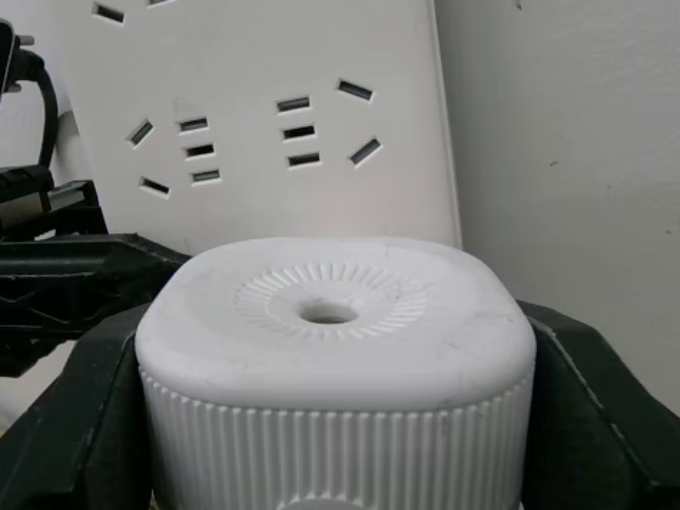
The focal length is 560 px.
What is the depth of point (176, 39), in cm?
11.7
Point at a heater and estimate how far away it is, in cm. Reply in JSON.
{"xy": [335, 400], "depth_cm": 6.3}
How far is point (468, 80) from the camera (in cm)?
15.0
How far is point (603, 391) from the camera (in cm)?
6.6
